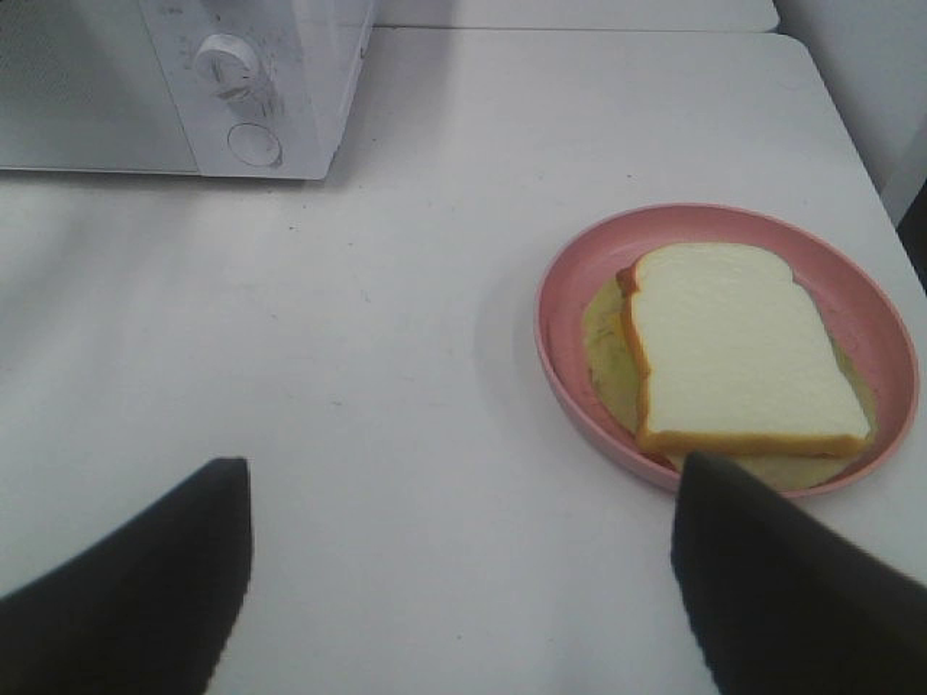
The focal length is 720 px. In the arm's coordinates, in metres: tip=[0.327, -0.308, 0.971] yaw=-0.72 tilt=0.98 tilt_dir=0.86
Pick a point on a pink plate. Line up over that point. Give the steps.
Pink plate: pixel (567, 297)
Spot straight below the gripper: below the image
Gap right in the image: about 0.070 m
Gap up in the image: about 0.225 m
Image right, in the arm's axes = (cos(yaw), sin(yaw)) = (cos(-0.72), sin(-0.72)) = (0.752, -0.659)
Image up, in the arm's axes = (-sin(yaw), cos(yaw)) = (0.659, 0.752)
Move = gap right * image right + gap up * image up = 0.070 * (0.752, -0.659) + 0.225 * (0.659, 0.752) = (0.201, 0.123) m
Target = tip + move = (0.327, -0.308) + (0.201, 0.123) = (0.528, -0.185) m
Distance to move = sqrt(0.201^2 + 0.123^2) = 0.236 m
Lined up before moving (within 0.02 m)? 0.236 >= 0.02, so no
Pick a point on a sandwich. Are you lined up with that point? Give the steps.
Sandwich: pixel (737, 349)
Spot straight below the gripper: below the image
Gap right in the image: about 0.146 m
Gap up in the image: about 0.158 m
Image right, in the arm's axes = (cos(yaw), sin(yaw)) = (cos(-0.72), sin(-0.72)) = (0.752, -0.659)
Image up, in the arm's axes = (-sin(yaw), cos(yaw)) = (0.659, 0.752)
Move = gap right * image right + gap up * image up = 0.146 * (0.752, -0.659) + 0.158 * (0.659, 0.752) = (0.214, 0.023) m
Target = tip + move = (0.327, -0.308) + (0.214, 0.023) = (0.541, -0.285) m
Distance to move = sqrt(0.214^2 + 0.023^2) = 0.215 m
Lined up (within 0.02 m)? 0.215 >= 0.02, so no
